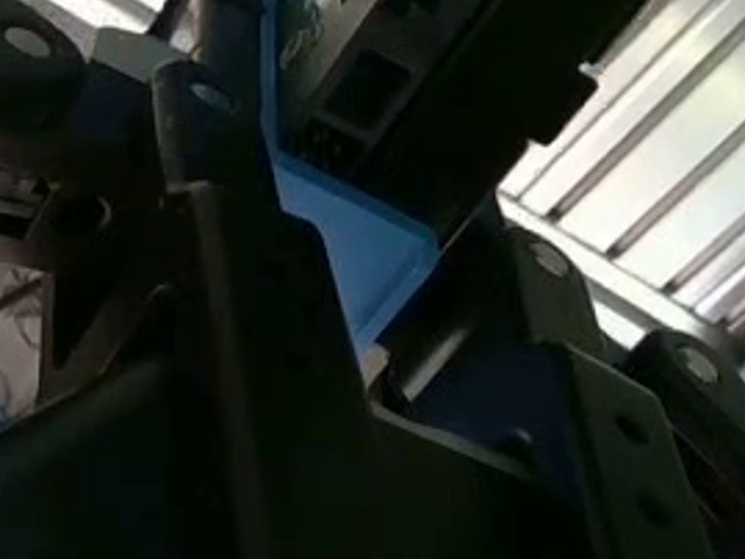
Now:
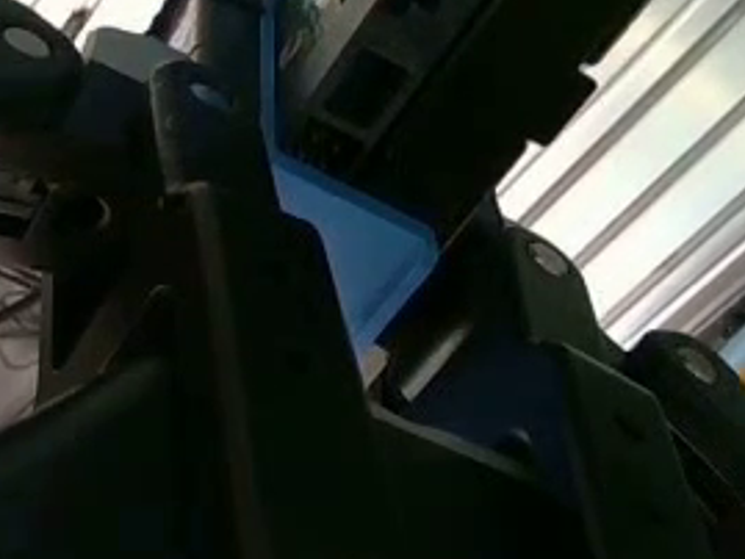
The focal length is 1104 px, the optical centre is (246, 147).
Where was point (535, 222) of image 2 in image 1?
[645, 137]
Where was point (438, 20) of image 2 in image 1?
moved
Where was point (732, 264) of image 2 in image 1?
out of view
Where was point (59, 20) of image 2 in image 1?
out of view
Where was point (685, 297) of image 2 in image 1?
out of view
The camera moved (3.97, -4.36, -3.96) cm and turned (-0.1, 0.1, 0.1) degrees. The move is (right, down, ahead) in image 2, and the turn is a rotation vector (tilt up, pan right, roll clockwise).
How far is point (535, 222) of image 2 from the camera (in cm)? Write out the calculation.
Same point in image 1: (645, 137)
Lens distortion: small
Corrected for the turn = (645, 137) rotated by (0.1, -0.1, -0.1) degrees = (643, 134)
Disparity in x = 643 - 535 = 108 px
Pixels from centre = 643 - 246 = 397 px
Depth = (focal length * move right - pixels from centre * move ahead) / disparity = (1104 * 3.97 - 397 * (-3.96)) / 108 = (4382.88 - (-1572.12)) / 108 = 5955 / 108 = 55.1 cm
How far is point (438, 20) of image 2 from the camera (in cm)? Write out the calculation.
Same point in image 1: it moved, so can't triangulate
Depth: about 12.0 cm
